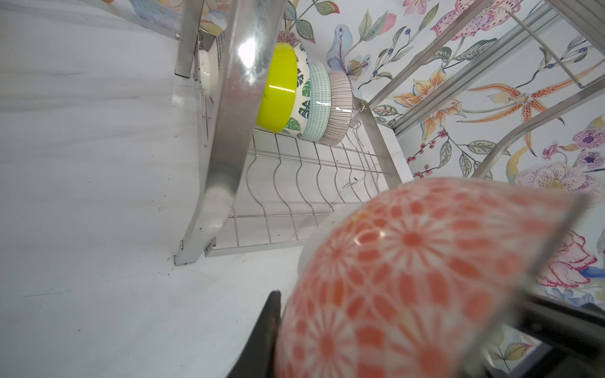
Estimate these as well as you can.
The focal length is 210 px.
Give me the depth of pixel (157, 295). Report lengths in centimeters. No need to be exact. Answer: approx. 20 cm
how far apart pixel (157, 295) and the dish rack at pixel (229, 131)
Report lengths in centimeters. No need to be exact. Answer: approx. 19 cm
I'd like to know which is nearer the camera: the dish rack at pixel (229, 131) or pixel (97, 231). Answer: the dish rack at pixel (229, 131)
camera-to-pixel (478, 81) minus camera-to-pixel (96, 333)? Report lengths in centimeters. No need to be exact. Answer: approx. 40 cm
